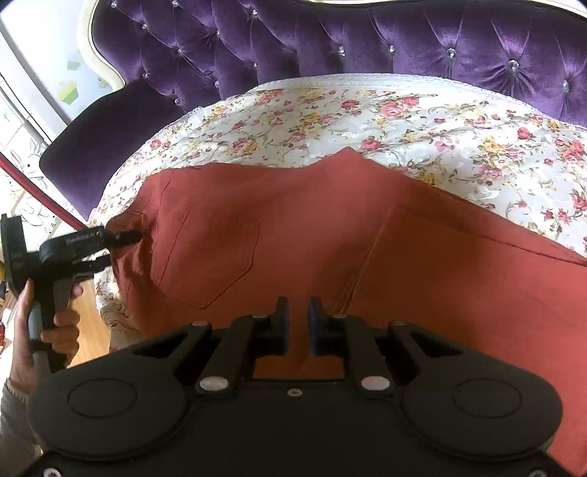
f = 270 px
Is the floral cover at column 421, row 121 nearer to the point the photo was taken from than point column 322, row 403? no
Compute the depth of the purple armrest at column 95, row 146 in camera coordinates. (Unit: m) 0.485 meters
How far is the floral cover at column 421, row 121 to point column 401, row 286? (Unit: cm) 22.8 centimeters
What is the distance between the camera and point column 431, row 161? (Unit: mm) 256 millimeters
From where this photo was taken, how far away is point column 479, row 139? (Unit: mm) 247 millimeters
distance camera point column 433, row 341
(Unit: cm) 7.3 centimeters
